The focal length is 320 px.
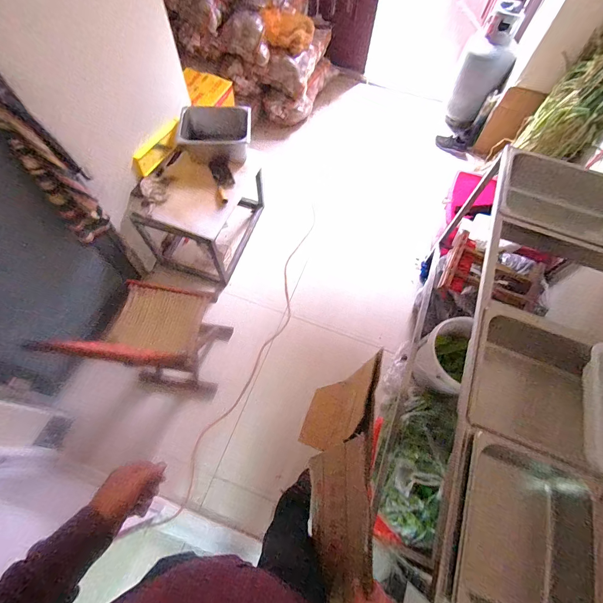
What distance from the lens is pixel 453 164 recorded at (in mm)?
2222

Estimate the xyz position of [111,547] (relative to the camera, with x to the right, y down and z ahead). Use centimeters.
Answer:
(-64.9, 84.0, 111.6)

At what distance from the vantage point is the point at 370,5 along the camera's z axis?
2.078 metres

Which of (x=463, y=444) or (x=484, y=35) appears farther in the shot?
(x=484, y=35)

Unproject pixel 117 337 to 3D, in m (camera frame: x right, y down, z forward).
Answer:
(-0.684, 0.132, 1.213)

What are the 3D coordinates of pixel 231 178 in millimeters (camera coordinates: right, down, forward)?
(-315, -555, 1464)

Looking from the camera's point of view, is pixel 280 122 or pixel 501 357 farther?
pixel 280 122

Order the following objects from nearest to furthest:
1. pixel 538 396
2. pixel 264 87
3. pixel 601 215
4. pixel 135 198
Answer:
pixel 538 396, pixel 601 215, pixel 135 198, pixel 264 87

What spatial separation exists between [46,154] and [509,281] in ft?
5.714

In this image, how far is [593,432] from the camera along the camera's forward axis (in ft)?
2.431

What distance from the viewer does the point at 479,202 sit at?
1.497m

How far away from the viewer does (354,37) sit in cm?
219.2

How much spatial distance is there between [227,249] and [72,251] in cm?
69.1

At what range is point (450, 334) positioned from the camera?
1371 mm

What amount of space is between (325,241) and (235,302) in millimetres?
621

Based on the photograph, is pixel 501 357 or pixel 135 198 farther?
pixel 135 198

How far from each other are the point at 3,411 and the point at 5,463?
0.233m

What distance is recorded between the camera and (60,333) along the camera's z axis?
1.351 meters

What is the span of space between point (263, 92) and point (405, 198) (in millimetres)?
1130

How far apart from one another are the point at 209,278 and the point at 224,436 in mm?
770

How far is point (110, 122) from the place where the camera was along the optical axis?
1237 millimetres

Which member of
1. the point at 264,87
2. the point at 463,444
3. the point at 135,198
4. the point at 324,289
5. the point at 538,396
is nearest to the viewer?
the point at 463,444

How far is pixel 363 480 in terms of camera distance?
68.0 cm
